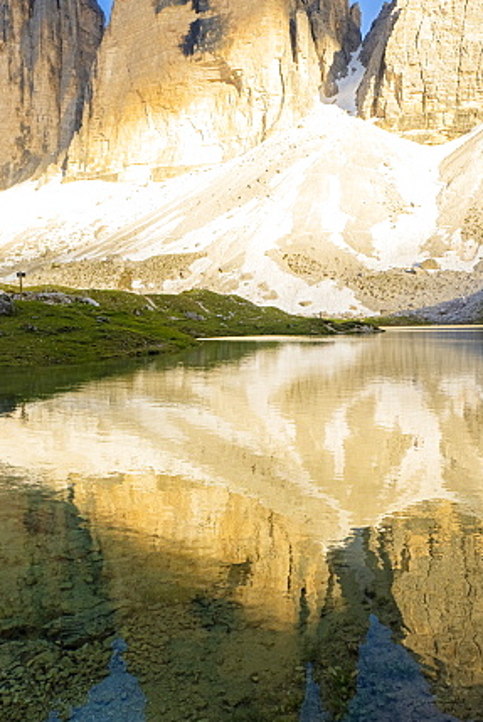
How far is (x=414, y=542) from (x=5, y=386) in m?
38.8

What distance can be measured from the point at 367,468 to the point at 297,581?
915cm

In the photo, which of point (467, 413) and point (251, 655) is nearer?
point (251, 655)

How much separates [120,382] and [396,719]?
4240 cm

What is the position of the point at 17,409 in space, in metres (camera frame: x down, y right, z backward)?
(2.69, -12.33, -36.44)

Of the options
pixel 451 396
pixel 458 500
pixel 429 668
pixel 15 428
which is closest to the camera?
pixel 429 668

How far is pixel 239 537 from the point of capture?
612 inches

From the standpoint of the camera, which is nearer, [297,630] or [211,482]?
[297,630]

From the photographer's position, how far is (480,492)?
18125 millimetres

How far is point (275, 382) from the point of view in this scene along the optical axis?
157 ft

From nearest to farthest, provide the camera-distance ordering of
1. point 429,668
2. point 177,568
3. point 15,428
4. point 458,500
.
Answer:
point 429,668, point 177,568, point 458,500, point 15,428

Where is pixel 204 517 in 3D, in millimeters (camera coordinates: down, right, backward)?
(4013, -939, -17067)

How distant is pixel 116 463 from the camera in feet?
76.1

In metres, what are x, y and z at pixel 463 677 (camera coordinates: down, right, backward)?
(4.39, 3.09, -9.31)

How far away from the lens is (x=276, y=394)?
41.1m

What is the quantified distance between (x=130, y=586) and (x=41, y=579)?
1924 millimetres

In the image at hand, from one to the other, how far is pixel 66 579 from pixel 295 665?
5.59m

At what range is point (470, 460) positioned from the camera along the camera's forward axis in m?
22.0

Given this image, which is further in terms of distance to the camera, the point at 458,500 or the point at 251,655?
the point at 458,500

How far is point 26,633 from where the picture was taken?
37.2 ft

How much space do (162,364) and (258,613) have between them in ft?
180

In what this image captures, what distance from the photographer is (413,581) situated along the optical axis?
12603mm

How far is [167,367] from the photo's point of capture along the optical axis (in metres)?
62.2
